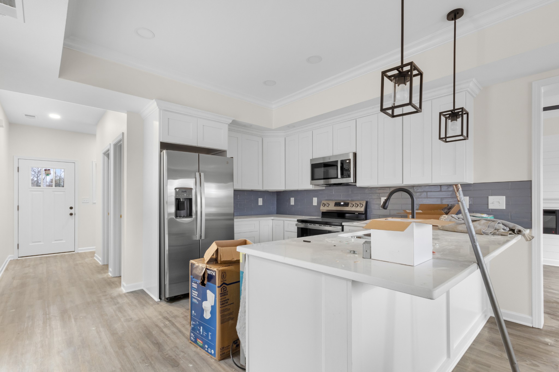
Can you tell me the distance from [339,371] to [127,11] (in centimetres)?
281

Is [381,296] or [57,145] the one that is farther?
[57,145]

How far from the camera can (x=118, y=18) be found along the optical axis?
235 centimetres

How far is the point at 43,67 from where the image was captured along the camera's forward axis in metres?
2.43

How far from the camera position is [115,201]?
4.31m

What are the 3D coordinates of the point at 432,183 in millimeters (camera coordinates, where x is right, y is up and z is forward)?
(1605, 23, 2973)

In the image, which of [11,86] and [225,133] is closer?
[11,86]

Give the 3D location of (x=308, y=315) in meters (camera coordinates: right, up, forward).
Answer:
(0.13, -0.56, 1.23)

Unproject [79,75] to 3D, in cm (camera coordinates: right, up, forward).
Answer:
(-192, 107, 273)

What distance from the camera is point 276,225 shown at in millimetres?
4477

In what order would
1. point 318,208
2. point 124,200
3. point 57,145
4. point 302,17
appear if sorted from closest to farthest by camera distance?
point 302,17, point 124,200, point 318,208, point 57,145

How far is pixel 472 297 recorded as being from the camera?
2193mm

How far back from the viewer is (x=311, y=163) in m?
4.18

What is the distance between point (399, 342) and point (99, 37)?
3.32 metres

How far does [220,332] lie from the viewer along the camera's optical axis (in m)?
2.02

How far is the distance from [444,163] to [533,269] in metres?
1.19

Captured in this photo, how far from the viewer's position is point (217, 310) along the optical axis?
78.0 inches

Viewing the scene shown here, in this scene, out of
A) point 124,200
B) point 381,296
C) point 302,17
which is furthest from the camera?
point 124,200

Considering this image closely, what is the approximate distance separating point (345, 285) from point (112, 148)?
14.3 feet

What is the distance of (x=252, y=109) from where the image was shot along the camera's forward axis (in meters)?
4.24

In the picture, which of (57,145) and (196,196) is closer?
(196,196)

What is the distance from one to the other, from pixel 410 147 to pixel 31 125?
6846 mm

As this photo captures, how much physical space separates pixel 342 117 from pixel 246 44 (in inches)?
64.0
